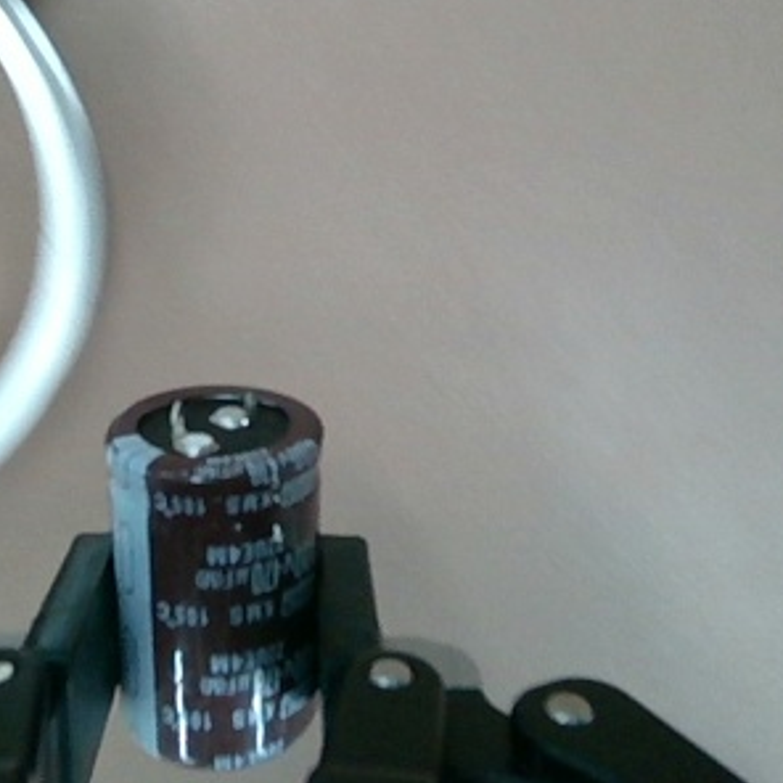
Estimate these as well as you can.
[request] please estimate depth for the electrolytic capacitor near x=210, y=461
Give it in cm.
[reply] 13.3 cm
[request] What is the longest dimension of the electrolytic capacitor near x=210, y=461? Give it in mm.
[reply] 52 mm
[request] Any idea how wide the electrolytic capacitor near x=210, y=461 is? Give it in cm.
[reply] 2.7 cm
